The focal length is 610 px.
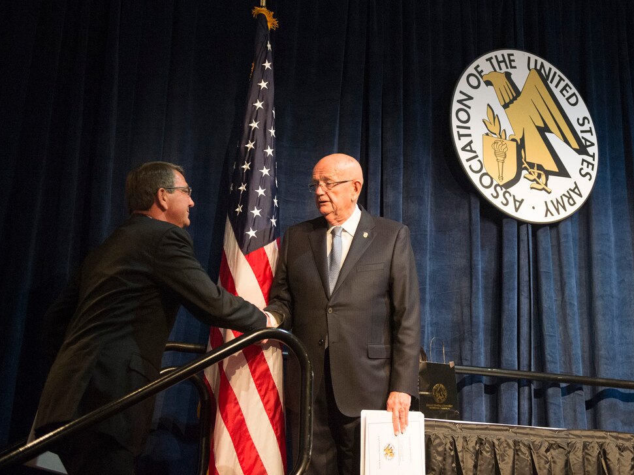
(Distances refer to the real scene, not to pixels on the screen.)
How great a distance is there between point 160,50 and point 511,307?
2391mm

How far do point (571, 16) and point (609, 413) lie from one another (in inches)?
99.6

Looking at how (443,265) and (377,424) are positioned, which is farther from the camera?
(443,265)

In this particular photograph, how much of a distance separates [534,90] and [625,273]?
125 cm

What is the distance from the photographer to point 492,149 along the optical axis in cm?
356

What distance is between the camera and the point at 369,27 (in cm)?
362

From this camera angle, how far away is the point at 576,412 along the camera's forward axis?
136 inches

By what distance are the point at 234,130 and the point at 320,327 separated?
137cm

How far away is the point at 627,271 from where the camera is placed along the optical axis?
3774 mm

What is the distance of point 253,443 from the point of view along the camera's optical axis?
248 centimetres

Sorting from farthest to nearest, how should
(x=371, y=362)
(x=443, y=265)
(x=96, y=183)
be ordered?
(x=443, y=265), (x=96, y=183), (x=371, y=362)

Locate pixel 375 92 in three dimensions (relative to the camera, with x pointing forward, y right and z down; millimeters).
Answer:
(3509, 333, -833)

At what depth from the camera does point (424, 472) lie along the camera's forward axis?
223 cm

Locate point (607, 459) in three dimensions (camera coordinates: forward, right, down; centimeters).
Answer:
(262, 124, 95)

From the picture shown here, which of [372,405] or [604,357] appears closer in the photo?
[372,405]

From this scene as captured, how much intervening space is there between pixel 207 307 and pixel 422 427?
893 millimetres

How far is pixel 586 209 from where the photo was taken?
150 inches

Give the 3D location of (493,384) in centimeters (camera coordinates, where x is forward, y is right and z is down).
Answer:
(341, 98, 82)

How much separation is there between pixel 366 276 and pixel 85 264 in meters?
1.06

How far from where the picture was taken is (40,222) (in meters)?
2.92

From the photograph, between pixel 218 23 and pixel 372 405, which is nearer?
pixel 372 405

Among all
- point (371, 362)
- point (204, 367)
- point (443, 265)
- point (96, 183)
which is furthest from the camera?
point (443, 265)

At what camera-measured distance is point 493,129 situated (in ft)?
11.8
